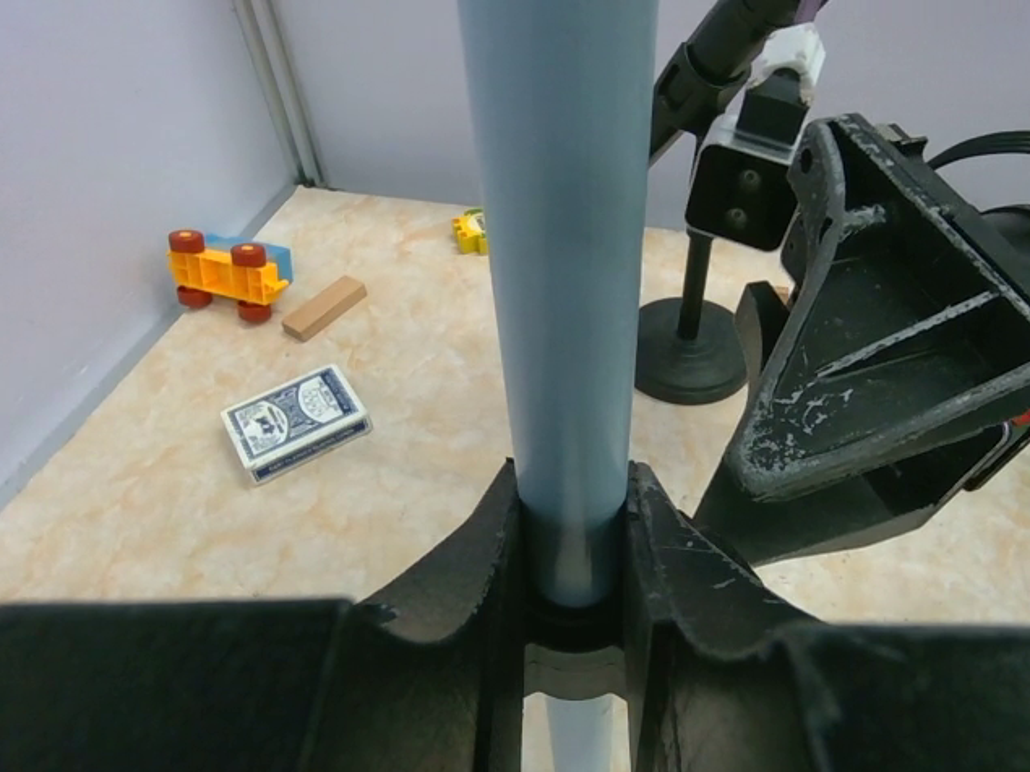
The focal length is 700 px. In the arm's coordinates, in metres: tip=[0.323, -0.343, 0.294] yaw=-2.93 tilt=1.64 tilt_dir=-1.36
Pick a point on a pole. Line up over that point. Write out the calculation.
Pole: at (560, 244)
Where the gripper would land: below the picture
Offset right in the picture: about 0.003 m
Offset up in the picture: about -0.026 m (measured parallel to the ground, though from here the point appears above the landing spot)
Picture right, in the arm's axes = (cos(yaw), sin(yaw)) = (cos(-2.93), sin(-2.93)) = (-0.978, -0.210)
Picture up, in the arm's axes = (-sin(yaw), cos(yaw)) = (0.210, -0.978)
Move = offset right * picture right + offset up * picture up = 0.003 * (-0.978, -0.210) + (-0.026) * (0.210, -0.978) = (-0.008, 0.025) m
Target = tip + move = (0.323, -0.343) + (-0.008, 0.025) = (0.315, -0.318) m
Distance to move = sqrt((-0.008)^2 + 0.025^2) = 0.026 m
Already lined up (within 0.02 m)? 0.026 >= 0.02, so no
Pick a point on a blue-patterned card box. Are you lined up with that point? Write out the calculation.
Blue-patterned card box: at (297, 419)
Where the gripper would land: below the picture
Offset right in the picture: about -0.219 m
Offset up in the picture: about 0.247 m
Picture right, in the arm's axes = (cos(yaw), sin(yaw)) = (cos(-2.93), sin(-2.93)) = (-0.978, -0.210)
Picture up, in the arm's axes = (-sin(yaw), cos(yaw)) = (0.210, -0.978)
Move = offset right * picture right + offset up * picture up = -0.219 * (-0.978, -0.210) + 0.247 * (0.210, -0.978) = (0.266, -0.196) m
Target = tip + move = (0.323, -0.343) + (0.266, -0.196) = (0.589, -0.539) m
Distance to move = sqrt(0.266^2 + (-0.196)^2) = 0.330 m
Lined up (within 0.02 m)? 0.330 >= 0.02, so no
